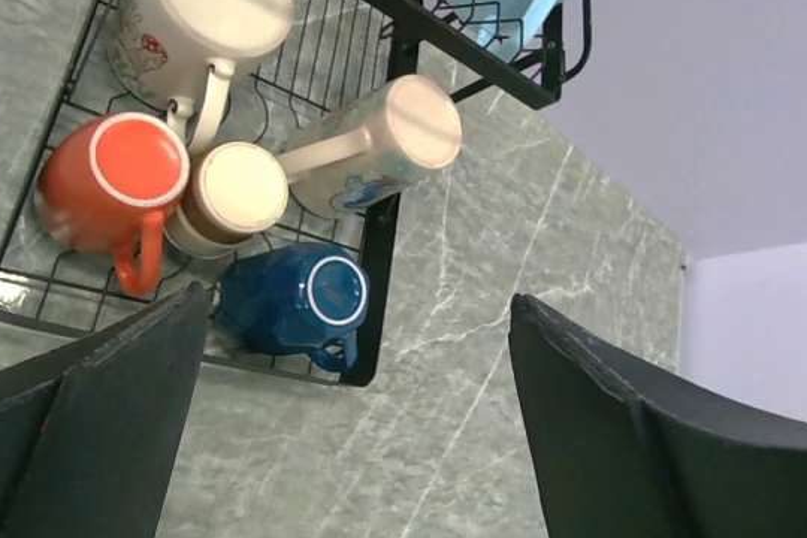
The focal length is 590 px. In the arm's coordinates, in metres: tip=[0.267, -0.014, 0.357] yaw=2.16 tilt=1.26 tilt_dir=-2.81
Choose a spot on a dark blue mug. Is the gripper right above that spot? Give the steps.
Dark blue mug: pixel (295, 298)
Where the gripper would land: (70, 366)
Offset right in the picture ≈ 0.101 m
Offset up in the picture ≈ 0.042 m
Picture right, in the arm's axes = (cos(yaw), sin(yaw)) = (cos(2.16), sin(2.16)) = (-0.556, 0.831)
Picture up, in the arm's axes = (-sin(yaw), cos(yaw)) = (-0.831, -0.556)
Move = offset right × picture right + offset up × picture up = 0.101 × (-0.556, 0.831) + 0.042 × (-0.831, -0.556) = (-0.091, 0.061) m
Target = tip + move = (0.267, -0.014) + (-0.091, 0.061) = (0.176, 0.047) m
Length of the move = √((-0.091)² + 0.061²) = 0.110 m
Lined up (within 0.02 m)? 0.110 ≥ 0.02, so no
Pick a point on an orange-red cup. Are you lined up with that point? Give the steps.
Orange-red cup: pixel (111, 184)
Where the gripper would land: (70, 366)
Offset right in the picture ≈ -0.018 m (measured in the arm's xy plane; from this camera angle, the point appears right of the landing spot)
Offset up in the picture ≈ 0.093 m
Picture right, in the arm's axes = (cos(yaw), sin(yaw)) = (cos(2.16), sin(2.16)) = (-0.556, 0.831)
Picture up, in the arm's axes = (-sin(yaw), cos(yaw)) = (-0.831, -0.556)
Move = offset right × picture right + offset up × picture up = -0.018 × (-0.556, 0.831) + 0.093 × (-0.831, -0.556) = (-0.067, -0.067) m
Target = tip + move = (0.267, -0.014) + (-0.067, -0.067) = (0.200, -0.081) m
Length of the move = √((-0.067)² + (-0.067)²) = 0.095 m
Lined up (within 0.02 m)? 0.095 ≥ 0.02, so no
